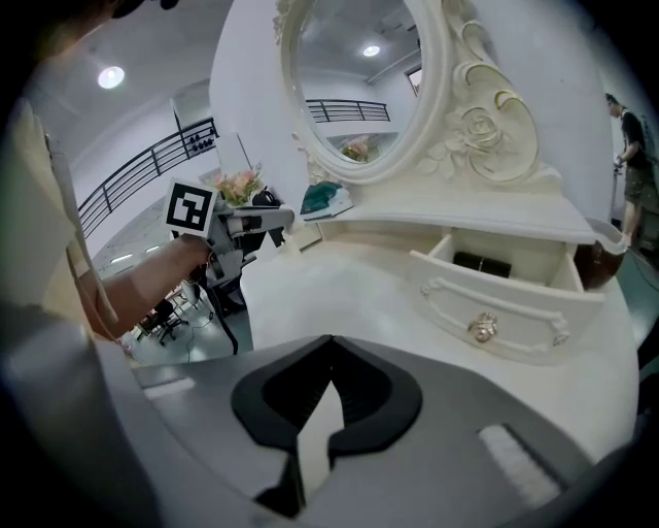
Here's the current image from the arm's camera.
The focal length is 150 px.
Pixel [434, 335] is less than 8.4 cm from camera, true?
no
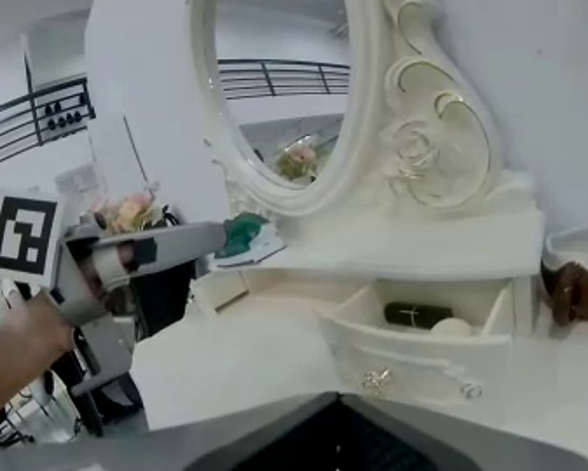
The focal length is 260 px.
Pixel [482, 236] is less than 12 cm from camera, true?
no
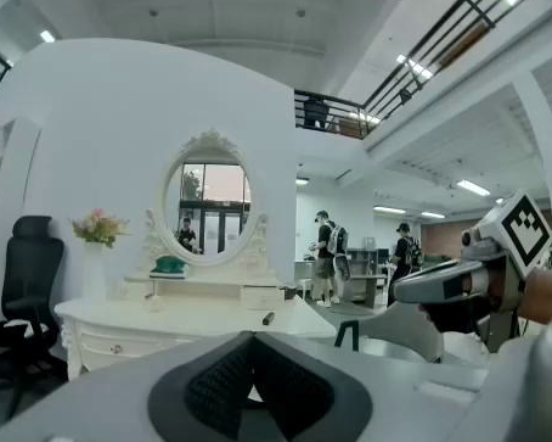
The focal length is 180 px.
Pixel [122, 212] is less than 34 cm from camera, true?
no
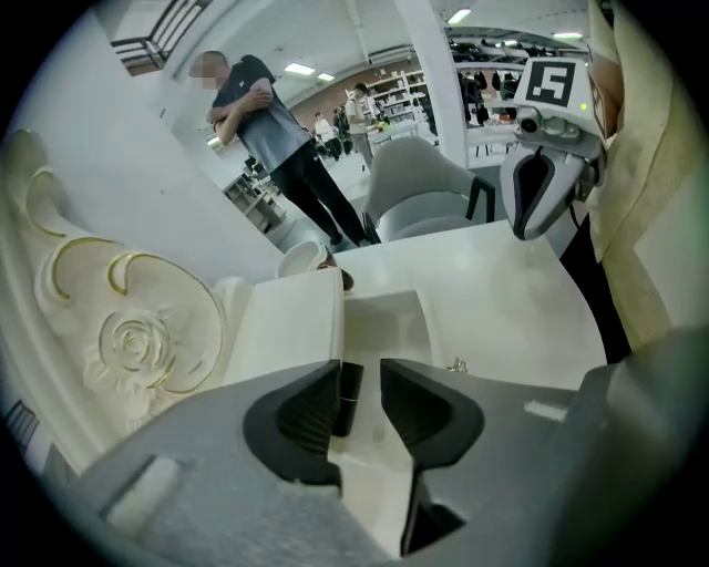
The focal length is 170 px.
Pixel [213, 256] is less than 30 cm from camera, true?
yes
